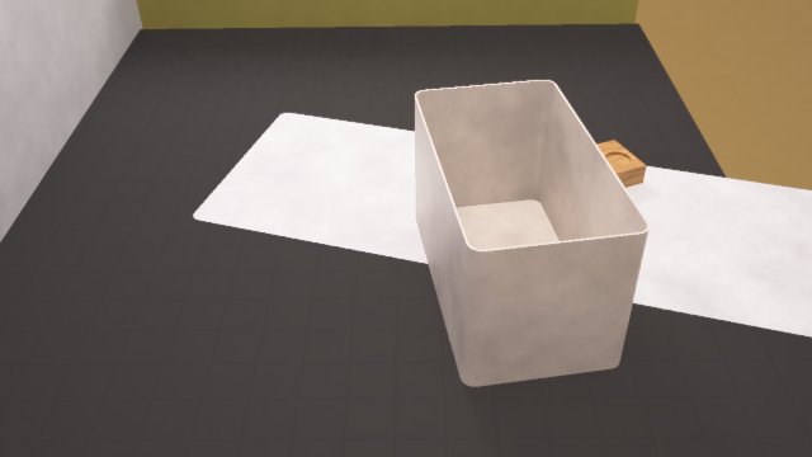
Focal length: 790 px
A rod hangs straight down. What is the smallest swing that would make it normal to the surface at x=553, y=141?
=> ~90°
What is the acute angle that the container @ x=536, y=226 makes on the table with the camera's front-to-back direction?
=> ~8°
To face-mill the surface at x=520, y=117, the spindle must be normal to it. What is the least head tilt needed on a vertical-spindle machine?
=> ~90°
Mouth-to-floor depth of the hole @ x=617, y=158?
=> ~0.4cm
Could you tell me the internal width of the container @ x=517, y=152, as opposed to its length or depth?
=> ~14.1cm
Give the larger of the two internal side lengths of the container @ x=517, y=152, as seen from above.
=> ~25.4cm
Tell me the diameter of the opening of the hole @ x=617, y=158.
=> ~3.0cm
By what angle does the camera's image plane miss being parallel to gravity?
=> ~38°
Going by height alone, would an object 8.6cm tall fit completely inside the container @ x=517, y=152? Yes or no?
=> yes
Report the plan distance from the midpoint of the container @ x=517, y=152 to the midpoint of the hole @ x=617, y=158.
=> ~23.5cm
